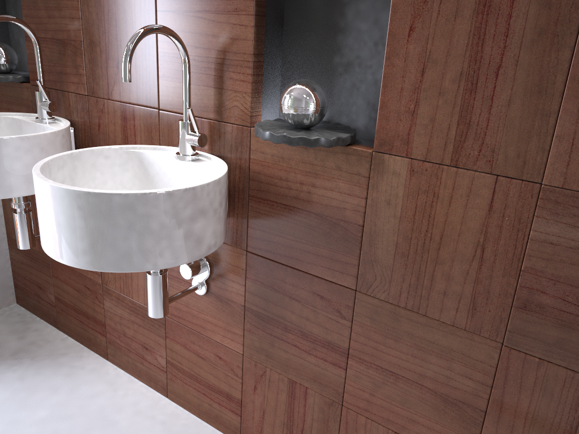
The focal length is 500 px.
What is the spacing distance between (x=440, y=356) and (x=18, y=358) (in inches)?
60.3

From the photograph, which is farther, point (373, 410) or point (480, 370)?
point (373, 410)

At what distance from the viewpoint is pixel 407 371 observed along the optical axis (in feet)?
3.59

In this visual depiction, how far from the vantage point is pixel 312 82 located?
3.40 ft

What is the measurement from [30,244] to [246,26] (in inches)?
40.7

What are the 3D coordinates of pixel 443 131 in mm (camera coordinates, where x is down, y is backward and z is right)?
(-156, -918, 282)

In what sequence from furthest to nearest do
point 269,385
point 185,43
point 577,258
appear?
1. point 269,385
2. point 185,43
3. point 577,258

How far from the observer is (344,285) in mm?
1135

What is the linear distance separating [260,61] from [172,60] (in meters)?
0.26

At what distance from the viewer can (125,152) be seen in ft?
4.25

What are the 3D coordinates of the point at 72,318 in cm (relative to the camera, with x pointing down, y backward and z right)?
(39, -191, -83)

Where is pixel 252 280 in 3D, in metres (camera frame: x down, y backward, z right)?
(0.16, -1.30, -0.10)

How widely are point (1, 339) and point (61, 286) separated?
1.05 feet

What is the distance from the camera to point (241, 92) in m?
1.16

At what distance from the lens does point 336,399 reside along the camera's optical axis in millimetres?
1235

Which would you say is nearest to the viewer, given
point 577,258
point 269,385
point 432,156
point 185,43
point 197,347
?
point 577,258

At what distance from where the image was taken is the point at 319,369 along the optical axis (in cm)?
124

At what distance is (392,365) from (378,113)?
1.81 ft

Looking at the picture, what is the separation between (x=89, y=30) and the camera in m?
1.43

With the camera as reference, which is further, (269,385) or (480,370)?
(269,385)

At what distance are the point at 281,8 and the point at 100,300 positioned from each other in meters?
1.17

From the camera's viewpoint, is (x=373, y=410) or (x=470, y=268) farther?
(x=373, y=410)

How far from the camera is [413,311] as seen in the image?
1050 mm
